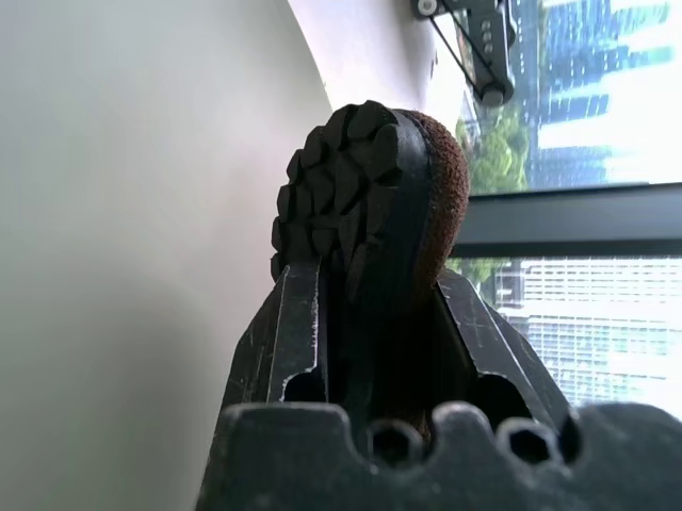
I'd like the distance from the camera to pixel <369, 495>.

Estimated at 0.047 m.

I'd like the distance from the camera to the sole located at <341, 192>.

Estimated at 0.087 m.

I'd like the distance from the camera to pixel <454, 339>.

Estimated at 0.069 m.

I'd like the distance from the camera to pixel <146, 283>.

Estimated at 0.108 m.

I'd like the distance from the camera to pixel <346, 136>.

Estimated at 0.091 m.

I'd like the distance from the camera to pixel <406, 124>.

Estimated at 0.077 m.

